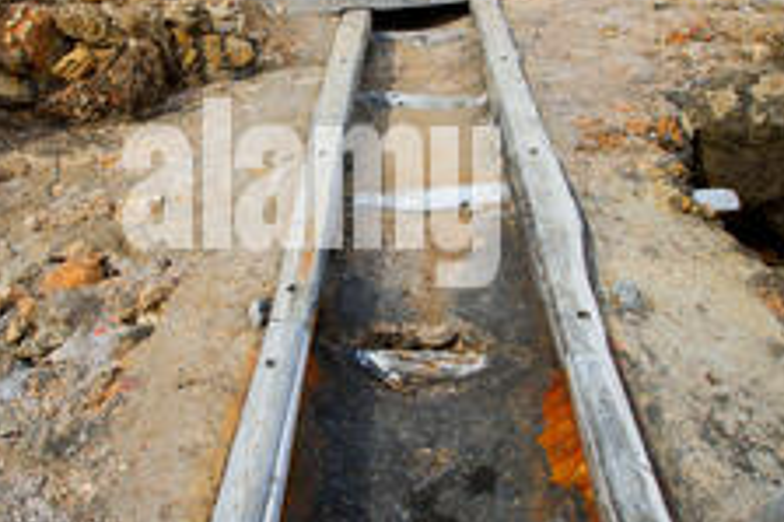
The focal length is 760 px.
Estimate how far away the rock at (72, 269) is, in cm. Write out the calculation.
Edge pixels: (43, 279), (107, 264)
Physical size ≈ 23.0 cm
Size in pixels = √((107 - 43)² + (279 - 264)²) = 66 px
Distance = focal length × physical size / size in pixels = 760 × 23.0 / 66 = 264.8 cm
